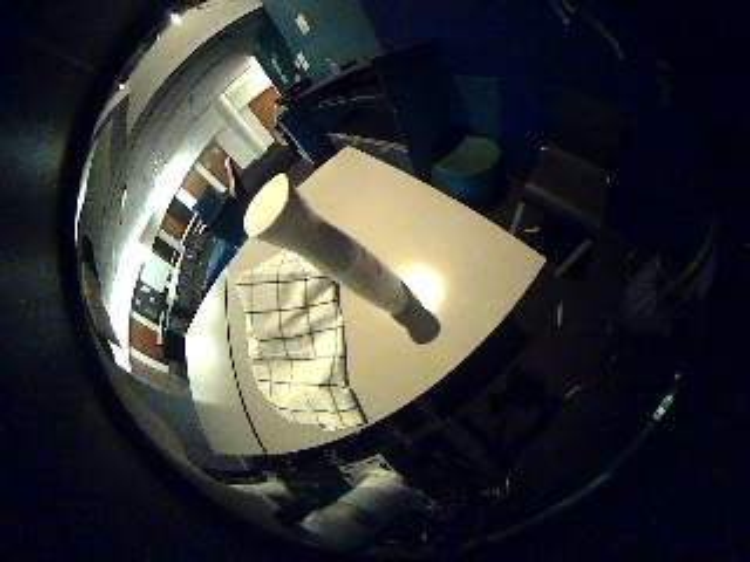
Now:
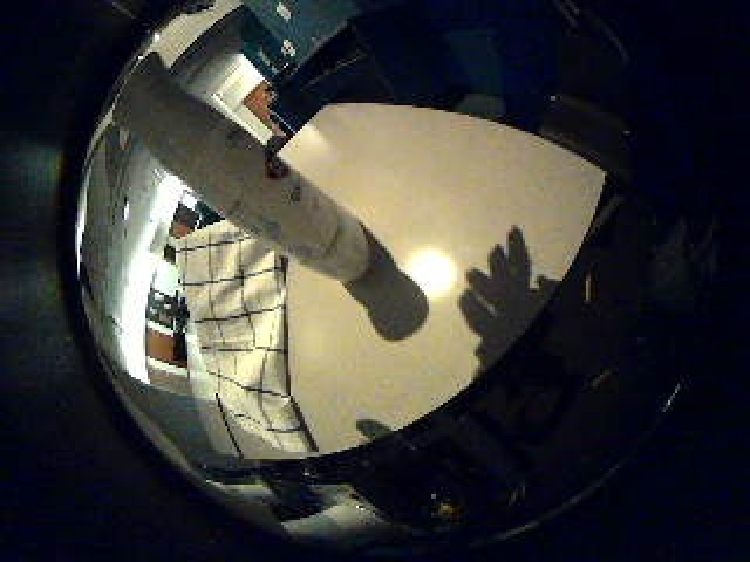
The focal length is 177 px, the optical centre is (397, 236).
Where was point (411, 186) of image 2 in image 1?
[430, 259]
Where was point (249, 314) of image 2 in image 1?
[312, 333]
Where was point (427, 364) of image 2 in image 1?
[438, 355]
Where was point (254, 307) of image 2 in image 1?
[316, 328]
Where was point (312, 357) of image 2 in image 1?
[368, 358]
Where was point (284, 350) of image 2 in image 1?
[343, 356]
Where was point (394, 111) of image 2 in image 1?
[416, 186]
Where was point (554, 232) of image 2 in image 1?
[503, 295]
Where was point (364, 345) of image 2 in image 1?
[404, 348]
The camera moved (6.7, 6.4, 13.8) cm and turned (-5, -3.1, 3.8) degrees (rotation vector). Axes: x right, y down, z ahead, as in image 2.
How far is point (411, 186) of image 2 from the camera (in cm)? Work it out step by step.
In image 1: (430, 259)
Lens distortion: small
With the camera's turn undone = (430, 259) rotated by (5, 3.1, -3.8) degrees = (441, 241)
Shift in y = 241 - 186 = 55 px
Pixels from centre = 241 - 236 = 5 px
Depth = (focal length × move down - pixels from centre × move ahead) / shift = (177 × 6.4 - 5 × 13.8) / 55 = (1132.8 - 69) / 55 = 1063.8 / 55 = 19.3 cm
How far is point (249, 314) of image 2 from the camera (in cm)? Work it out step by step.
In image 1: (312, 333)
Lens distortion: too large to triangulate
Depth ≈ 18.7 cm
